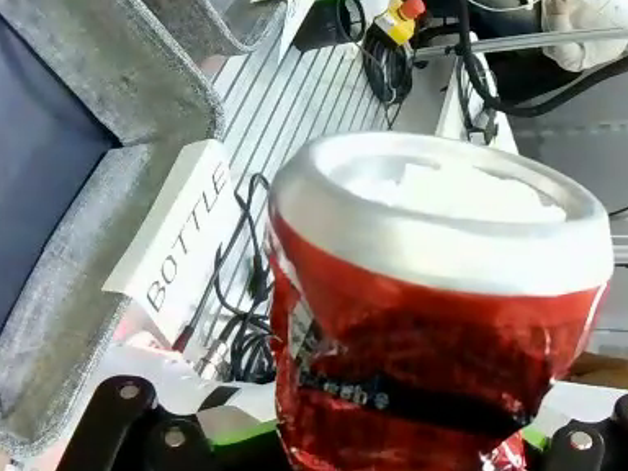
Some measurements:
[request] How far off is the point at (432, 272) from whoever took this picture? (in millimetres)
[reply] Looks like 82 millimetres.
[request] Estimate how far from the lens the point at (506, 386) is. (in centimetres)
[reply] I'd say 8.8 centimetres.
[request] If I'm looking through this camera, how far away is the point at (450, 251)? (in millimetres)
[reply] That's 82 millimetres.
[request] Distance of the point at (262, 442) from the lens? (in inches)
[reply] Roughly 4.3 inches.
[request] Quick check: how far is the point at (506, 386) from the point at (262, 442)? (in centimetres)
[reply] Straight line: 4.8 centimetres.
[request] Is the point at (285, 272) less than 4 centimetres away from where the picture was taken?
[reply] No
